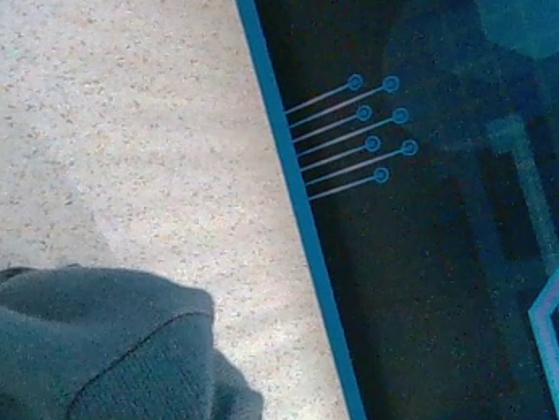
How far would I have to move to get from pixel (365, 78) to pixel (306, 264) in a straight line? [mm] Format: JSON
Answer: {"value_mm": 219}
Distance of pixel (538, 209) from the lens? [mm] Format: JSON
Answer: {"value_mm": 644}
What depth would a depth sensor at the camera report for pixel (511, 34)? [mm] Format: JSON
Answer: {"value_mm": 649}
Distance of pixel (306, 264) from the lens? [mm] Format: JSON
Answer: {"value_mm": 721}
